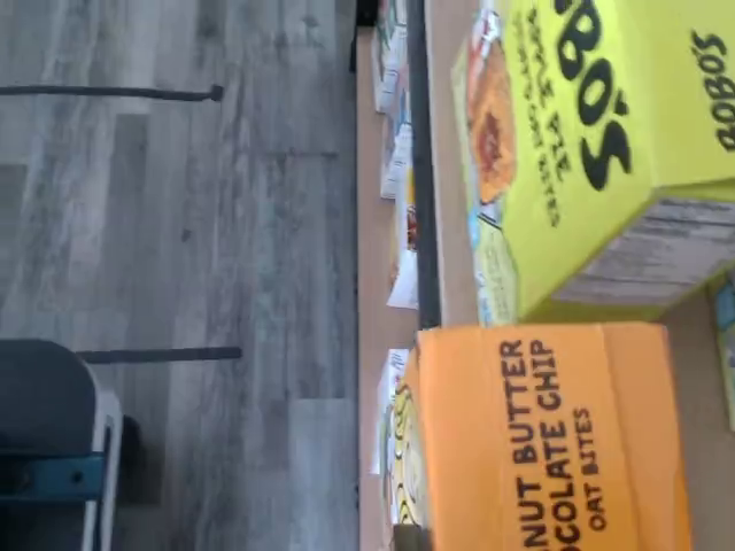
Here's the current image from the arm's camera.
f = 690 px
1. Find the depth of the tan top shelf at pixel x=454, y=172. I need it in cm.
Approx. 34.0cm.
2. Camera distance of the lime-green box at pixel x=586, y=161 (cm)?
Approx. 20.4cm.
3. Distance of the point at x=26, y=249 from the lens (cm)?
Approx. 107.7cm.
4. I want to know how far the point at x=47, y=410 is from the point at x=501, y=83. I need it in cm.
Approx. 56.4cm.
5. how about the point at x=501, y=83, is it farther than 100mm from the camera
Yes.
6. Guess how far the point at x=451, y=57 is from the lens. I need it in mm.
Approx. 367mm.
